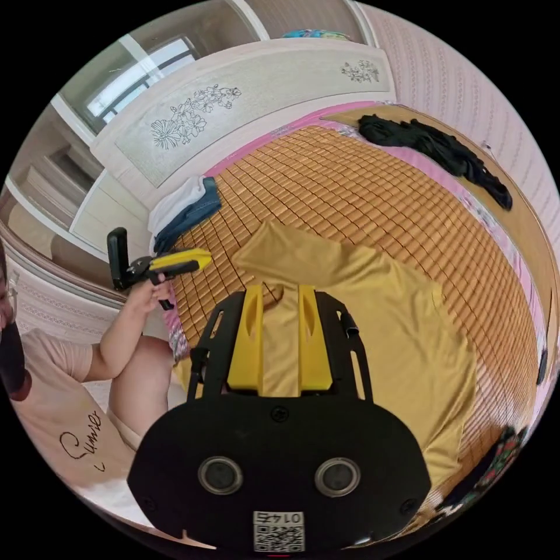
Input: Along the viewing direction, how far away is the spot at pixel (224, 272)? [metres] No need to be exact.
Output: Approximately 0.47 metres.
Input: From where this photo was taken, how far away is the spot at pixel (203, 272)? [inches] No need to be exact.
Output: 20 inches, roughly.
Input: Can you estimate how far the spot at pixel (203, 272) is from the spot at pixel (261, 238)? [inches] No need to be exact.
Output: It comes to 9 inches.
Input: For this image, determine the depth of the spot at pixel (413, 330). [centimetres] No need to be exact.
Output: Looks like 28 centimetres.
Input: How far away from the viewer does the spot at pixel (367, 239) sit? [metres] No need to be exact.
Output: That's 0.37 metres.
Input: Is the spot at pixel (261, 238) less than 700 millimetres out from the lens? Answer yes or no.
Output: yes
